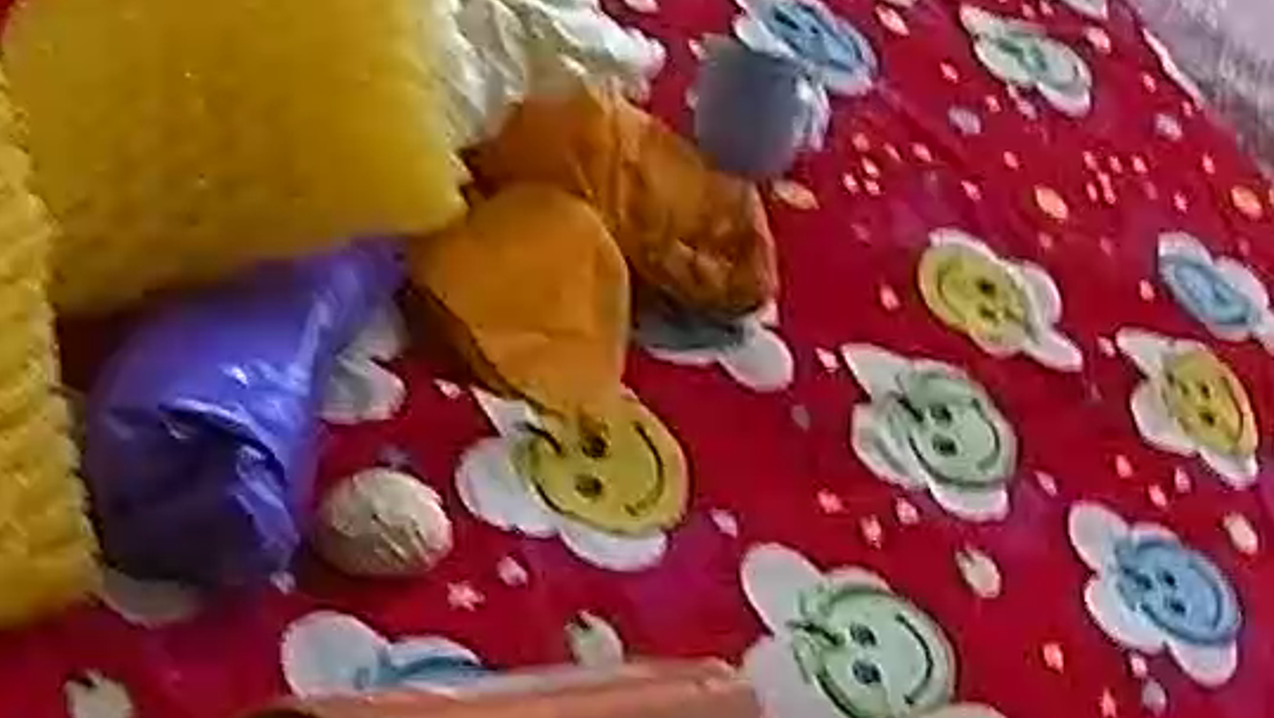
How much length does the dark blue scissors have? Not visible
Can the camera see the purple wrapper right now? Yes
